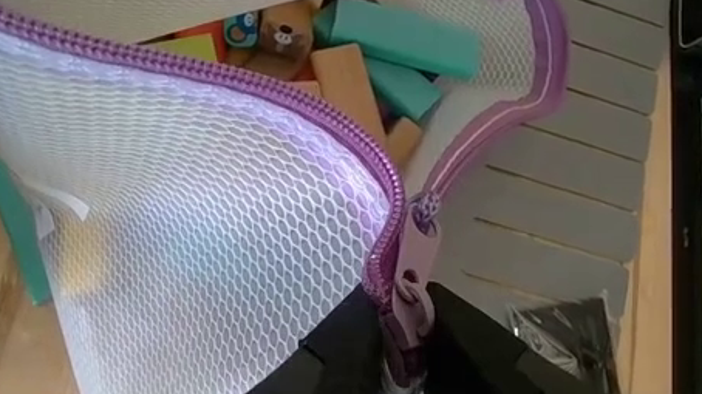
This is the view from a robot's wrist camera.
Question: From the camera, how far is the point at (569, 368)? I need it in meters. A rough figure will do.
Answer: The range from the camera to the point at (569, 368) is 0.28 meters.

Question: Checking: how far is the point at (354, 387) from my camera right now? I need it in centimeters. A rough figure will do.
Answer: The distance from the camera to the point at (354, 387) is 6 centimeters.

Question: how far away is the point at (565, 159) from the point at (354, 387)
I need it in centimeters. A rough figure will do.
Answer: The point at (354, 387) and the point at (565, 159) sit about 28 centimeters from each other.

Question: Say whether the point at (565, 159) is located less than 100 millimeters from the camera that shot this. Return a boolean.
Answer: False

